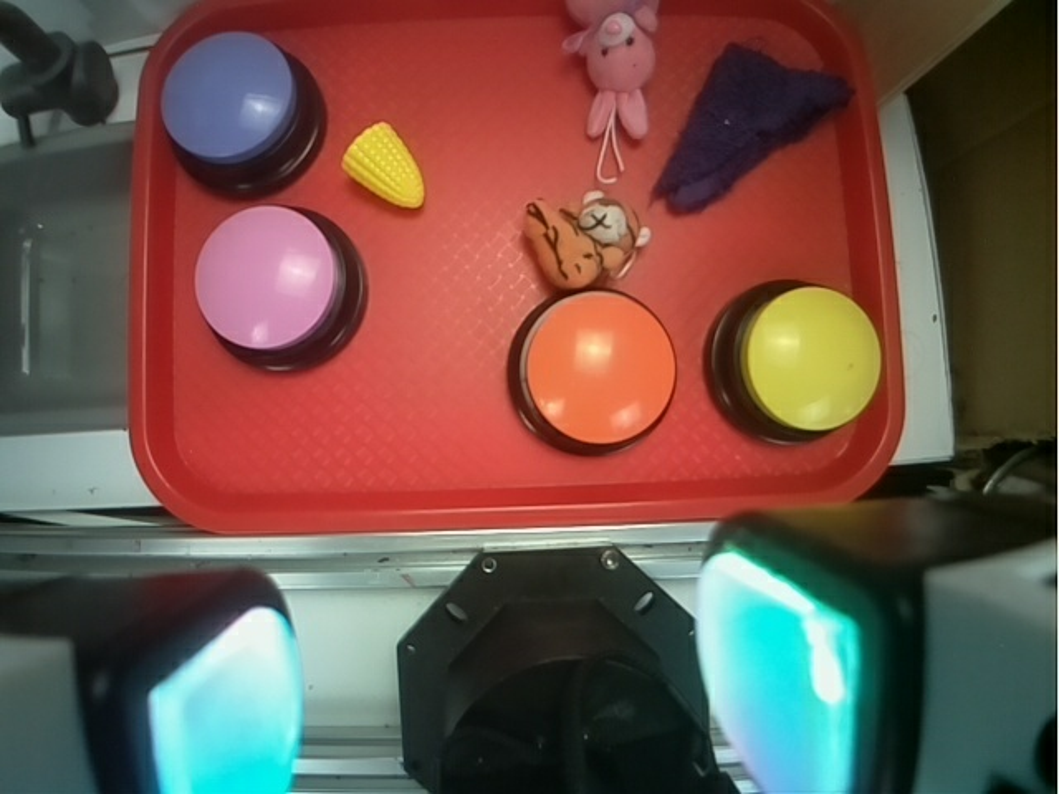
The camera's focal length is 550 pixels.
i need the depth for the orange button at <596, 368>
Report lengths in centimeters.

25.8 centimeters

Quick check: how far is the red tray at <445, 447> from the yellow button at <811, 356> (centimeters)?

18.6 centimeters

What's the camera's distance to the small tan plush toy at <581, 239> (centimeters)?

26.5 centimeters

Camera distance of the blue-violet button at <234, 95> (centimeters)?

25.6 centimeters

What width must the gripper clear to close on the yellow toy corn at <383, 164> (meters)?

0.029 meters

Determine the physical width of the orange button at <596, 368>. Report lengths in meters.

0.071 meters

